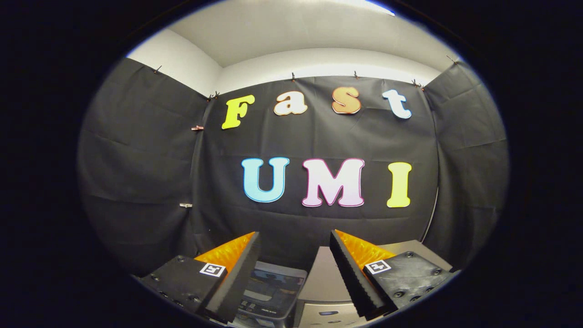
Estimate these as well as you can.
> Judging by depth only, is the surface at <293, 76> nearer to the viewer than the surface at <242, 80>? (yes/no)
yes
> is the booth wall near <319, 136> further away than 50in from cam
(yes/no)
no
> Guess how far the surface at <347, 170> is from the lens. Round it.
32in
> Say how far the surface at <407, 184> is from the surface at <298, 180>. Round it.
27in
